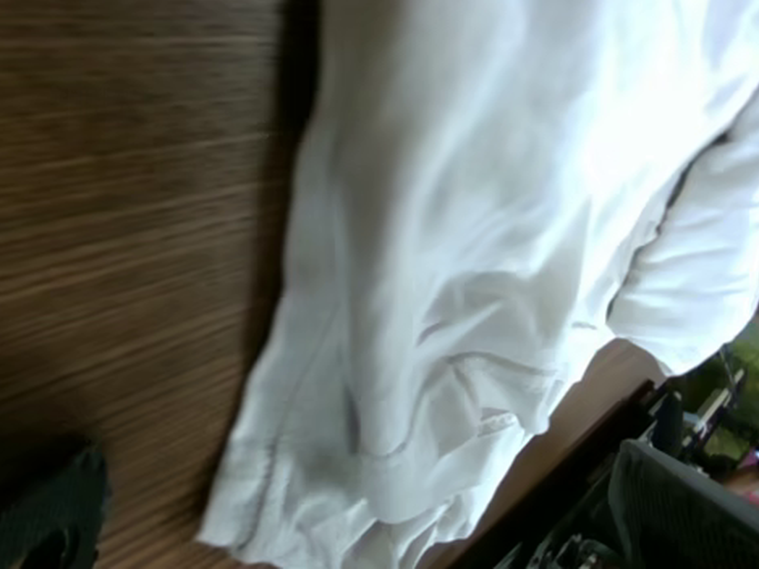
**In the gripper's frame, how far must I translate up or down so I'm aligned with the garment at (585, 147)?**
up 46 millimeters

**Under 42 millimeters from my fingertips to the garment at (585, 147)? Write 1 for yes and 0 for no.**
0

